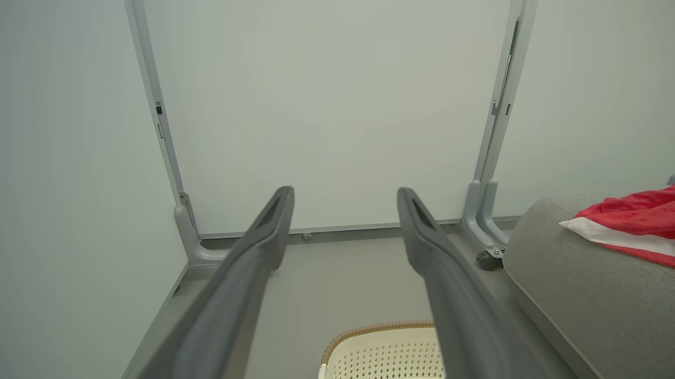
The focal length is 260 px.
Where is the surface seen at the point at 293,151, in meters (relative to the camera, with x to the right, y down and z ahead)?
(-0.133, -0.093, 0.780)

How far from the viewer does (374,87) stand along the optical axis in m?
0.734

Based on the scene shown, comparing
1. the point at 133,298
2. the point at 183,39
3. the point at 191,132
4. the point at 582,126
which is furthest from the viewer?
the point at 582,126

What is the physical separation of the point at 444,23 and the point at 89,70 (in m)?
0.790

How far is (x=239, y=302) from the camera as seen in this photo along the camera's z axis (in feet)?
0.206

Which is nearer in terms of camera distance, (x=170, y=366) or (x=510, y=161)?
(x=170, y=366)

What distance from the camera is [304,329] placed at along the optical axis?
0.639m

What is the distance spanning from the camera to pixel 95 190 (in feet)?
1.357

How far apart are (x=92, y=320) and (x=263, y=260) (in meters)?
0.528

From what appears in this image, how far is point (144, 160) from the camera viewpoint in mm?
545

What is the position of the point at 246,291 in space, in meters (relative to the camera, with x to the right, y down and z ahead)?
(-0.023, 0.028, 0.066)

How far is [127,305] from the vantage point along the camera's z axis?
0.480 meters

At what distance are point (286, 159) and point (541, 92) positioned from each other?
0.830 meters

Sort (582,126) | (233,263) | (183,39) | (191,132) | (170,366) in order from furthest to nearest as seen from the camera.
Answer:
(582,126) > (191,132) > (183,39) > (233,263) > (170,366)

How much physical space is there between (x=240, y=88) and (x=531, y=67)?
33.73 inches

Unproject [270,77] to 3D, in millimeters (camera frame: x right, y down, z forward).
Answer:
(-180, -281, 688)

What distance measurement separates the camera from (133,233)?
19.98 inches

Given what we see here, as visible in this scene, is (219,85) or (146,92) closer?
(146,92)

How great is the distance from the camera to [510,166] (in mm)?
897

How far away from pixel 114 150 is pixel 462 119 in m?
0.882

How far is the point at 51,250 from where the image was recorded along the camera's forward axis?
331 mm

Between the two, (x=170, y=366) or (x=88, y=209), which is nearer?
(x=170, y=366)

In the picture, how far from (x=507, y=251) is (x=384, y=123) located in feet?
1.592
